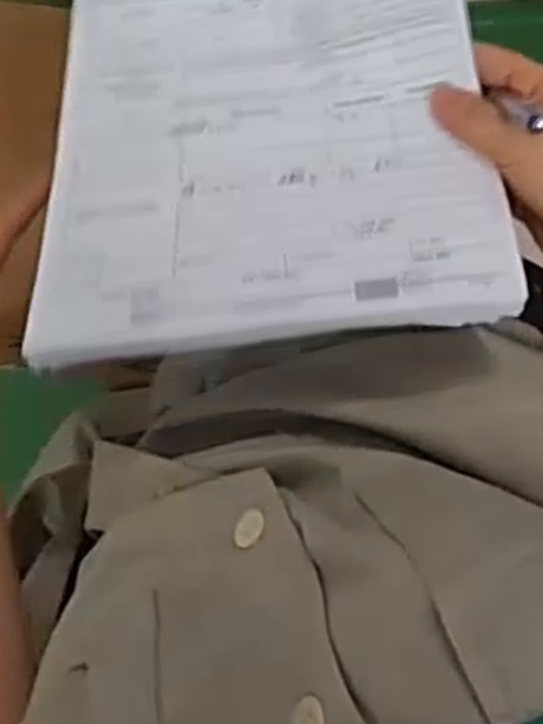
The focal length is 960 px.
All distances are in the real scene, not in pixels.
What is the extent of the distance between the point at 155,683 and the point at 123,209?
20.9 cm

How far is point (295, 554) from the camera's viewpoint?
0.361 metres

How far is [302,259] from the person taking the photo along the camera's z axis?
419mm

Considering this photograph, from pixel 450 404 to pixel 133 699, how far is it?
179 millimetres

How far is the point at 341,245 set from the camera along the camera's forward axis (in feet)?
1.376

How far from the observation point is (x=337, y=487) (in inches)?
15.08

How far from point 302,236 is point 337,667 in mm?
189

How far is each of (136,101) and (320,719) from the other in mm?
305

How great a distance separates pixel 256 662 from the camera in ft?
1.072

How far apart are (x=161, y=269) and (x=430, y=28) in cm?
18.1

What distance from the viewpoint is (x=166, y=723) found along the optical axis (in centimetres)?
31.9

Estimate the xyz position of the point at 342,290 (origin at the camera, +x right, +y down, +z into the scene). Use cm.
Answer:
(3.0, -3.1, 40.5)

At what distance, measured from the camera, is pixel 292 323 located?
15.91 inches

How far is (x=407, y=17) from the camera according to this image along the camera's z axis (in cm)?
46.7

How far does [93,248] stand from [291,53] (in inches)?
5.79

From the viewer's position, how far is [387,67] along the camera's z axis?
18.34 inches

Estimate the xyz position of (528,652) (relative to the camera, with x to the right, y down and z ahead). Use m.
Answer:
(0.070, 0.077, 0.269)

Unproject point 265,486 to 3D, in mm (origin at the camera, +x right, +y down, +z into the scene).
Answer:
(-2, 48, 396)
